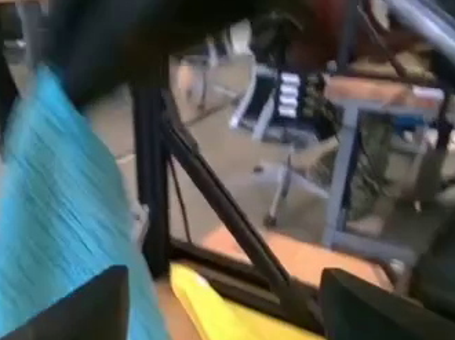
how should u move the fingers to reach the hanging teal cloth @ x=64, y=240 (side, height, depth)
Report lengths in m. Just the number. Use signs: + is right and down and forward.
[-0.046, -0.003, 0.032]
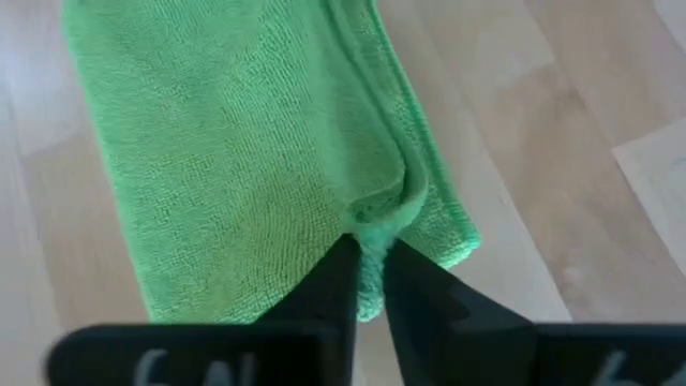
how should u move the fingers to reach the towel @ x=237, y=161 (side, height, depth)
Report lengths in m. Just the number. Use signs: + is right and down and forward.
[-0.061, -0.011, 0.066]
